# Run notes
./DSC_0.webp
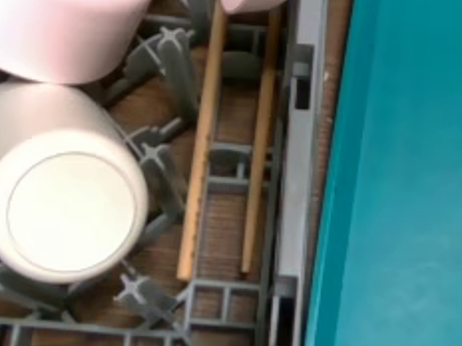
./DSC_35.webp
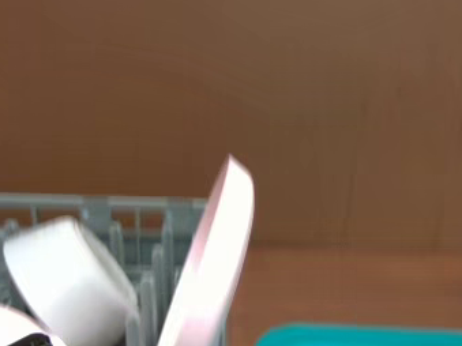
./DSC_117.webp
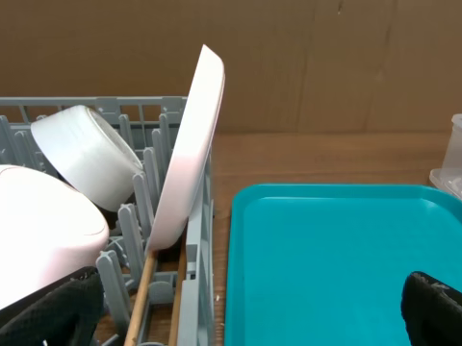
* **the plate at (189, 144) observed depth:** 19 cm
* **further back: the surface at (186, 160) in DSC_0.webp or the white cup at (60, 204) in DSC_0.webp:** the surface at (186, 160) in DSC_0.webp
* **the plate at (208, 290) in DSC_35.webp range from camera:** 22 cm
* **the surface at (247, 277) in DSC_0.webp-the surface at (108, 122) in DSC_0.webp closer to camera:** the surface at (108, 122) in DSC_0.webp
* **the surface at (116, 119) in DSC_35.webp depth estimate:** 59 cm
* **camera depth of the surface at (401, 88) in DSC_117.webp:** 58 cm
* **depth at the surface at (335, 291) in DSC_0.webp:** 33 cm
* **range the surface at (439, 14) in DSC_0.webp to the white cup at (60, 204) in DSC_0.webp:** 26 cm
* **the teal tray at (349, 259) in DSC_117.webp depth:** 32 cm
